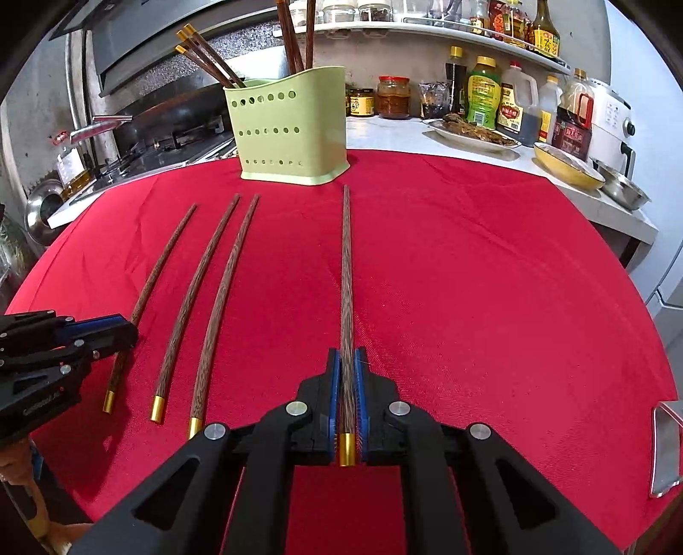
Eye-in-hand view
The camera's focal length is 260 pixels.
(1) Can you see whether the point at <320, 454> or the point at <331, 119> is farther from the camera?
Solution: I'd go with the point at <331, 119>.
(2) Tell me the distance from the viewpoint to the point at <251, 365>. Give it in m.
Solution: About 0.13 m.
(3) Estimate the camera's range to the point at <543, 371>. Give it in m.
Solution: 0.12 m.
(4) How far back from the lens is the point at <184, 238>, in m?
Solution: Roughly 0.23 m from the viewpoint.
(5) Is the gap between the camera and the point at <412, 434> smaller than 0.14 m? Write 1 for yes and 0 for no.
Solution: 1
